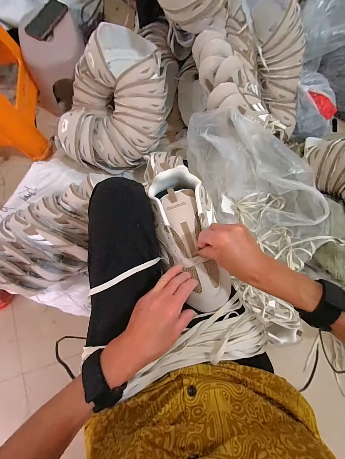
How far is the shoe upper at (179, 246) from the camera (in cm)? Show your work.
Endpoints: (173, 167), (208, 313)
Physical size: about 26.2 cm
Apparent size = sqrt((208 - 173)^2 + (313 - 167)^2) = 150 px
Focal length: about 200 px
Distance from the camera = focal length * physical size / apparent size = 200 * 26.2 / 150 = 34.9 cm
